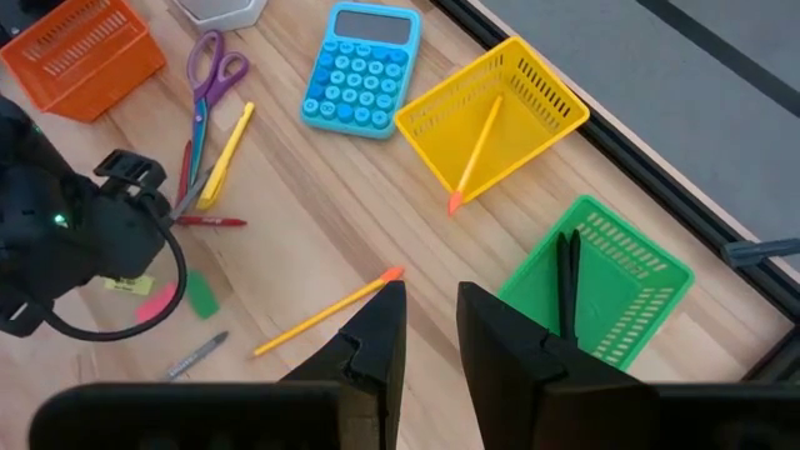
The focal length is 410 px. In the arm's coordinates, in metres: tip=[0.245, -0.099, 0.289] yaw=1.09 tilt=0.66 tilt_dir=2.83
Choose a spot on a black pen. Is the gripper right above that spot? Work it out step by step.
Black pen: at (569, 281)
Going straight down, the gripper lands at: (446, 336)
Error right in the picture ≈ 0.116 m
Error up in the picture ≈ 0.048 m
Picture right, in the arm's axes = (cos(yaw), sin(yaw)) = (cos(1.09), sin(1.09)) = (0.462, 0.887)
Picture up, in the arm's axes = (-sin(yaw), cos(yaw)) = (-0.887, 0.462)
Move = error right × picture right + error up × picture up = 0.116 × (0.462, 0.887) + 0.048 × (-0.887, 0.462) = (0.011, 0.125) m
Target = tip + move = (0.245, -0.099) + (0.011, 0.125) = (0.256, 0.026) m
Length of the move = √(0.011² + 0.125²) = 0.125 m
Lined up (within 0.02 m)? 0.125 ≥ 0.02, so no
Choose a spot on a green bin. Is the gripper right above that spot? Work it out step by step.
Green bin: at (600, 288)
Going straight down, the gripper lands at: (446, 336)
Error right in the picture ≈ 0.149 m
Error up in the picture ≈ 0.044 m
Picture right, in the arm's axes = (cos(yaw), sin(yaw)) = (cos(1.09), sin(1.09)) = (0.462, 0.887)
Picture up, in the arm's axes = (-sin(yaw), cos(yaw)) = (-0.887, 0.462)
Move = error right × picture right + error up × picture up = 0.149 × (0.462, 0.887) + 0.044 × (-0.887, 0.462) = (0.030, 0.152) m
Target = tip + move = (0.245, -0.099) + (0.030, 0.152) = (0.275, 0.053) m
Length of the move = √(0.030² + 0.152²) = 0.155 m
Lined up (within 0.02 m)? 0.155 ≥ 0.02, so no
